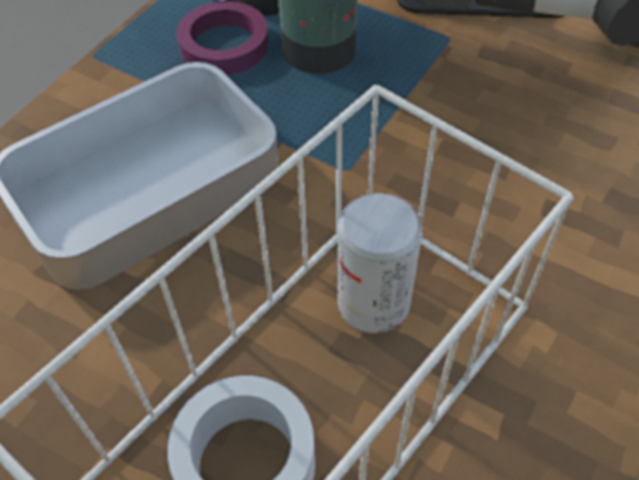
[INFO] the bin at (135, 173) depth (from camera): 76.2 cm
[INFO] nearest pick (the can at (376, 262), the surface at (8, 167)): The can at (376, 262)
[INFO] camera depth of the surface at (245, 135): 79.1 cm
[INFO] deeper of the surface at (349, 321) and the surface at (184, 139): The surface at (184, 139)
